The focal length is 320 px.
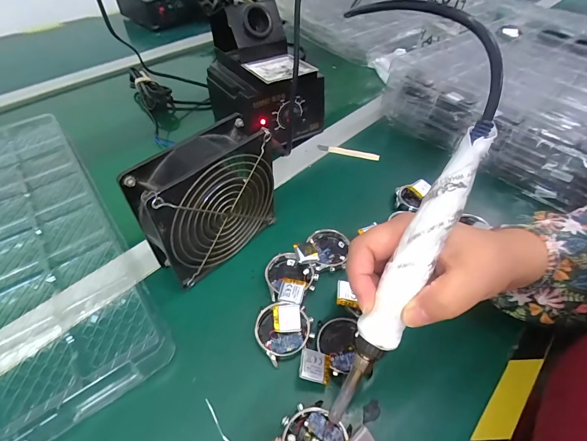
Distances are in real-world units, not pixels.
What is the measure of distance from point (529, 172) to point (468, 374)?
264 mm

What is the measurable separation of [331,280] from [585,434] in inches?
7.79

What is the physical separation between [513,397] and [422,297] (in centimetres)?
15.3

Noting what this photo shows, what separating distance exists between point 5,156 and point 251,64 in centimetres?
35.4

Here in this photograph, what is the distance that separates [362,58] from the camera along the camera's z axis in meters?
0.66

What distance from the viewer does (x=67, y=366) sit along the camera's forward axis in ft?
0.82

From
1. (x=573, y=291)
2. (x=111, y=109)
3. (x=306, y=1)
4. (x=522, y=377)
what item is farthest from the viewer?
(x=306, y=1)

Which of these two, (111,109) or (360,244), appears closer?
(360,244)

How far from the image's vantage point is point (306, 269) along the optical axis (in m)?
0.32

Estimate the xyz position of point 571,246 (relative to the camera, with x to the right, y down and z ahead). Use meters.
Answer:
(0.199, 0.019, 0.232)

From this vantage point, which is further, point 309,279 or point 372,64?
point 372,64

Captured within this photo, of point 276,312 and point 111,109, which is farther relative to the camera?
point 111,109

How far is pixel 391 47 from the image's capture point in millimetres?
679

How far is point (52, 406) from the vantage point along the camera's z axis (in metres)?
0.23

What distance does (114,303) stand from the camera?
287mm

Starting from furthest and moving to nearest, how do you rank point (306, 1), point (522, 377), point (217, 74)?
point (306, 1)
point (217, 74)
point (522, 377)

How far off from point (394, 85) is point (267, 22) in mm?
198

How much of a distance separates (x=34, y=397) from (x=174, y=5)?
83.2 centimetres

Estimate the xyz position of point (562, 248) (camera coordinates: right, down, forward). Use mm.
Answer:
(192, 20, 231)

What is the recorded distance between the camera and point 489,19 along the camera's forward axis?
0.64 m

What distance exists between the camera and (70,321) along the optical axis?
0.28 m

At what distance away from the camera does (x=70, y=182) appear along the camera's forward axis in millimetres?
390

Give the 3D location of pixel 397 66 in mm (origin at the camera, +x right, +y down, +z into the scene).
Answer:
(146, -216, 457)
